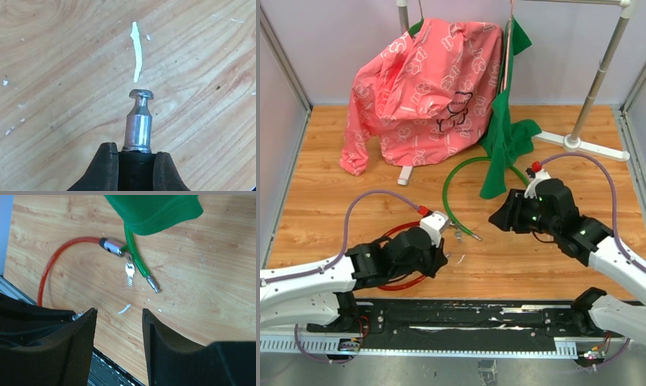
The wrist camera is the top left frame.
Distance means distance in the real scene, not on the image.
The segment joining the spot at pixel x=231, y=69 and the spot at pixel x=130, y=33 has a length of 6 cm.
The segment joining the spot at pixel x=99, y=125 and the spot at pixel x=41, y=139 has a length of 3 cm.
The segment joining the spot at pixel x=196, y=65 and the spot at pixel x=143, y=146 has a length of 11 cm.
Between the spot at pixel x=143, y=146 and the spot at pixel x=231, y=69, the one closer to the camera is the spot at pixel x=143, y=146.
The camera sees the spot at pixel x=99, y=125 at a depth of 22 cm.
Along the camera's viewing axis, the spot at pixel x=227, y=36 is 24 cm out.
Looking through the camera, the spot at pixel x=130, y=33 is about 22 cm away.
